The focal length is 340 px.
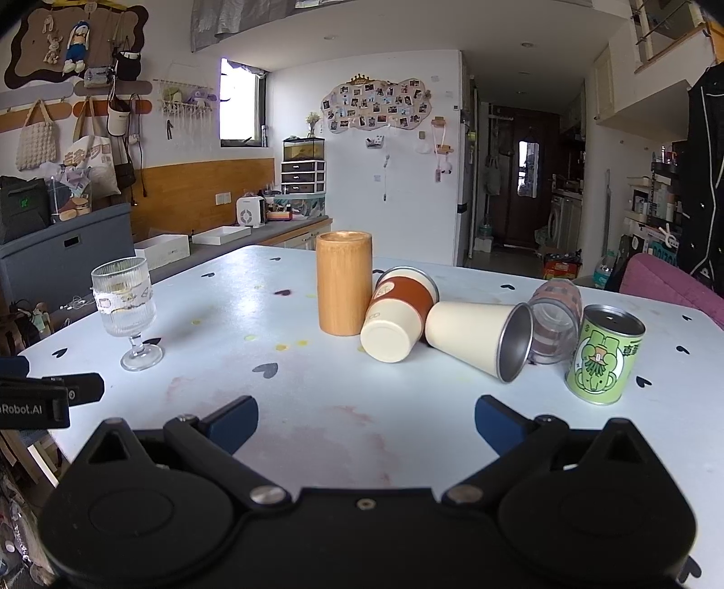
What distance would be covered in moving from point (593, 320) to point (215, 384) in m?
0.395

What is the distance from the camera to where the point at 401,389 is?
329 millimetres

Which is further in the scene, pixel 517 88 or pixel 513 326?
pixel 517 88

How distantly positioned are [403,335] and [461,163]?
7.567 feet

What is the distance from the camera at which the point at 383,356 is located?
36.4cm

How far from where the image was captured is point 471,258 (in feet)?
11.341

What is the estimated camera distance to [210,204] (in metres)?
2.194

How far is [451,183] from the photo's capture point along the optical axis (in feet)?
7.660

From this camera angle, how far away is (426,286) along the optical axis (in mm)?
407

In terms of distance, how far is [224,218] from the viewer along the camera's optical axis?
92.77 inches

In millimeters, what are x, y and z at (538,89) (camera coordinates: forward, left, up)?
(2421, -1628, 2187)

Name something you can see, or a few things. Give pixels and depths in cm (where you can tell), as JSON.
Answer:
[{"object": "brown sleeve", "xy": [409, 293], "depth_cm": 38.6}, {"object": "white table", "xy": [317, 408], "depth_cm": 30.1}, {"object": "tall bamboo cylinder", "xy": [344, 283], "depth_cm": 39.9}, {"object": "green printed can", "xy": [602, 354], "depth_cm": 27.2}, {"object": "pink chair", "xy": [670, 286]}, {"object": "plaid glass cup", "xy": [554, 322]}]

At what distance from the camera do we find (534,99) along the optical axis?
2813 millimetres

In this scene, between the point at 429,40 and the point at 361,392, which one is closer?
the point at 361,392

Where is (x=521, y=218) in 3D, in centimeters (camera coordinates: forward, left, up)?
(391.6, -193.7, 124.8)

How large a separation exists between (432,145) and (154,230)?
2.035 meters

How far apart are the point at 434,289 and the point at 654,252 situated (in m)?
1.263

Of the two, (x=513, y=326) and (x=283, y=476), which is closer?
(x=283, y=476)
